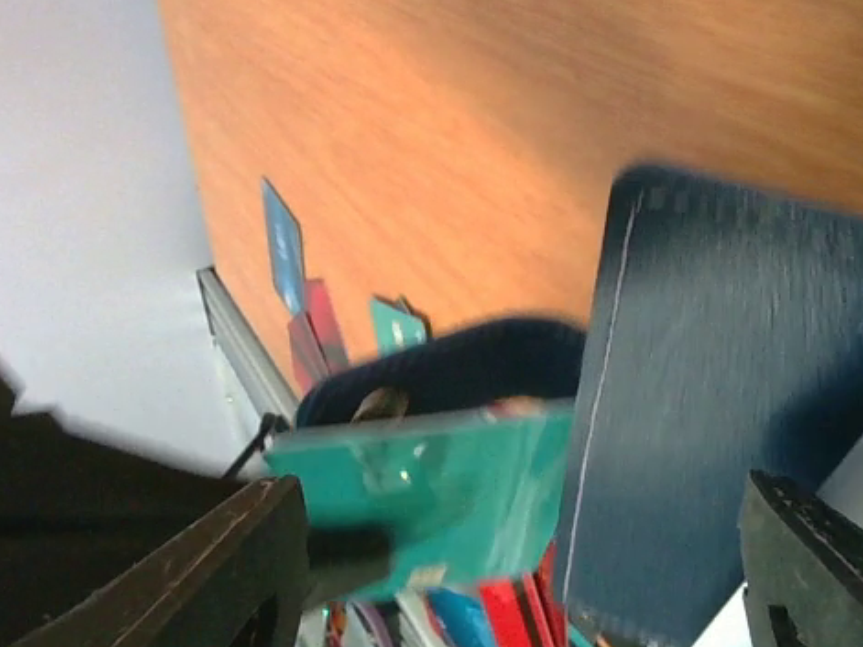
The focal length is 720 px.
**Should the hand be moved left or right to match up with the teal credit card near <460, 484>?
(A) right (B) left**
(B) left

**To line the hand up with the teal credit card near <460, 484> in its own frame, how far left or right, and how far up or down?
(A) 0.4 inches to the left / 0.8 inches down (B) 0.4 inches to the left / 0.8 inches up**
(A) 0.4 inches to the left / 0.8 inches down

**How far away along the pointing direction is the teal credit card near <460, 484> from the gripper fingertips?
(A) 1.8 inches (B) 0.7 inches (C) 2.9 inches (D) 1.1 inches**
(D) 1.1 inches

